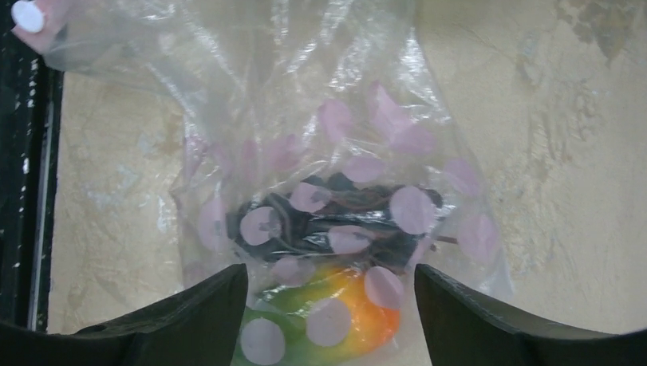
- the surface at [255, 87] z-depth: 26.2 centimeters
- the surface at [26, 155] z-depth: 24.1 centimeters
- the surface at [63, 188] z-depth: 24.5 centimeters
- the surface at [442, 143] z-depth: 27.2 centimeters
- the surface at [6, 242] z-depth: 23.6 centimeters
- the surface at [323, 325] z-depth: 19.2 centimeters
